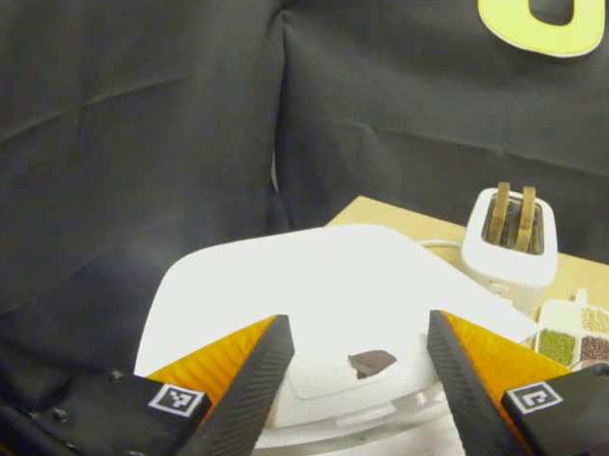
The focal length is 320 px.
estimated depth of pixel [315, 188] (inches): 35.0
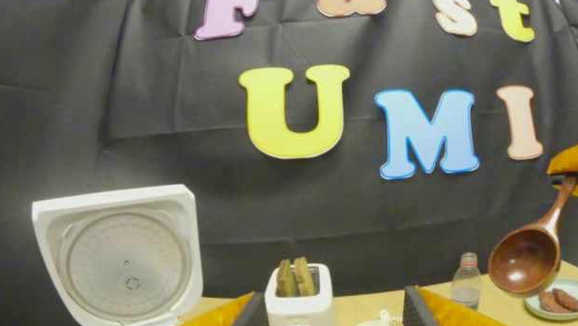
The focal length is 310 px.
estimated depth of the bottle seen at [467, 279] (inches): 17.7
